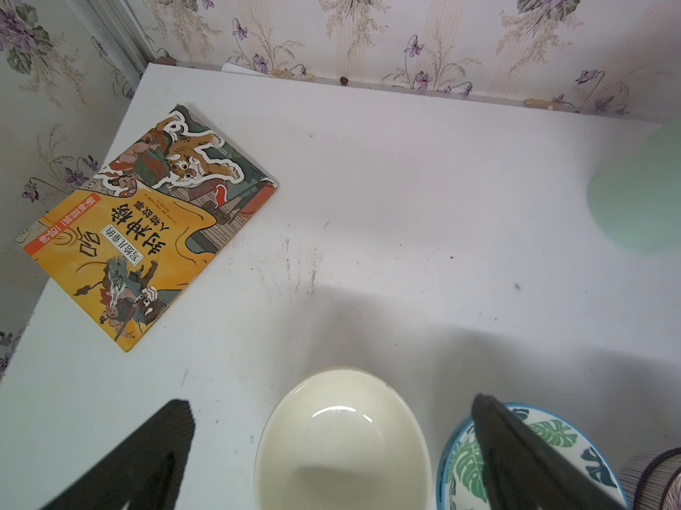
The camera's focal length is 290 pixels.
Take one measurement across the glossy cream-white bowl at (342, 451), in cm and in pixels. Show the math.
Physical span: about 10.9 cm
Opposite edges: (260, 438), (424, 438)
Apparent span = 424 - 260 = 164 px
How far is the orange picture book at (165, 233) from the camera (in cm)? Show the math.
Physical span: about 17.0 cm
Opposite edges: (100, 170), (203, 269)
Apparent span = sqrt((203 - 100)^2 + (269 - 170)^2) = 143 px
Distance from the camera = focal length * physical span / apparent span = 290 * 17.0 / 143 = 34.5 cm
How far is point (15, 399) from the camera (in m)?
0.290
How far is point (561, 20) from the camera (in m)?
0.321
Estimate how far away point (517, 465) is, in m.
0.073
